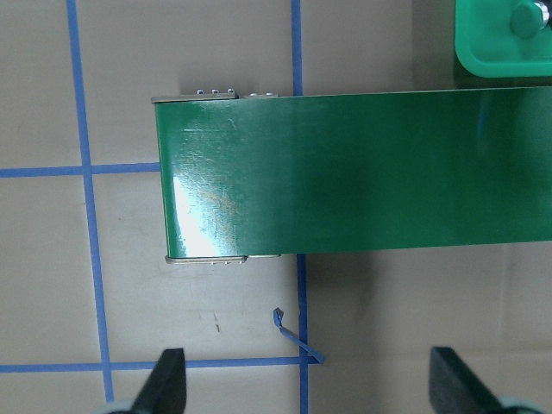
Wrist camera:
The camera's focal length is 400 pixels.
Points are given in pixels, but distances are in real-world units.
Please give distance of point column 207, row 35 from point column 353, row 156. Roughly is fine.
209 mm.
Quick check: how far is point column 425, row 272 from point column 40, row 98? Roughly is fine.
481 mm.
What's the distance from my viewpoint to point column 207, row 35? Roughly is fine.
434 mm.
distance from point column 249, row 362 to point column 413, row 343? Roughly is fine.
200 mm.
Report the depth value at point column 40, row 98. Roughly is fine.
442 mm.
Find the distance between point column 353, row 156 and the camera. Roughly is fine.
381 mm.
